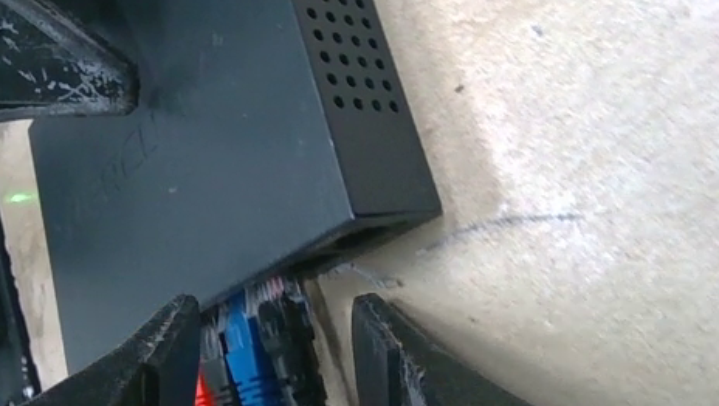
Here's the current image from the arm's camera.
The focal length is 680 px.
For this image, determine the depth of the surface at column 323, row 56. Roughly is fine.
13 centimetres
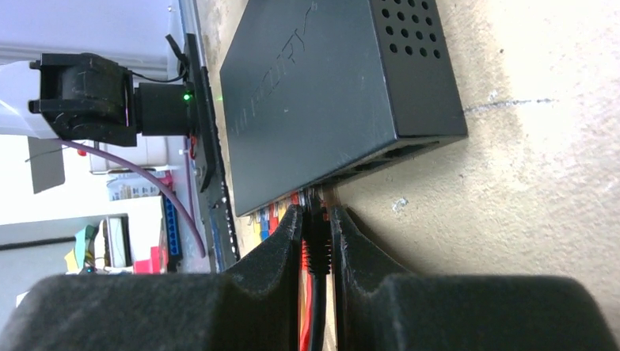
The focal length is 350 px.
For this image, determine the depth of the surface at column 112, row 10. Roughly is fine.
61 centimetres
